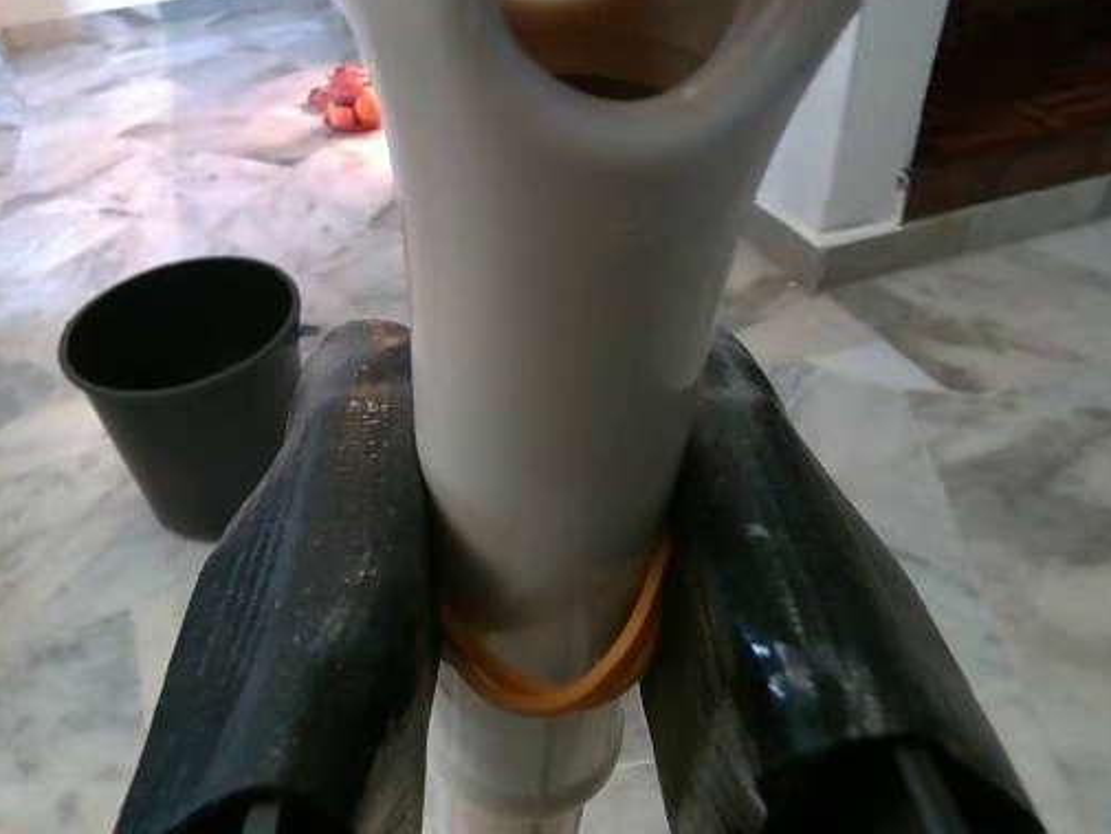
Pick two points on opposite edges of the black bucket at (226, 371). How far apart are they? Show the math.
Real size ≈ 24.6 cm
Opposite edges: (115, 443), (298, 325)
Apparent size = √((298 − 115)² + (443 − 325)²) = 218 px
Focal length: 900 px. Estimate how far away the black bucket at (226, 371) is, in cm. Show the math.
Depth = focal length × real size / apparent size = 900 × 24.6 / 218 = 101.6 cm
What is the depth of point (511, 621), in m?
0.068
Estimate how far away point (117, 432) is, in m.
1.008
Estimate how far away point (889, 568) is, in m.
0.076
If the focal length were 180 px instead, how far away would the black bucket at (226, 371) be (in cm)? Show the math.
Depth = focal length × real size / apparent size = 180 × 24.6 / 218 = 20.3 cm
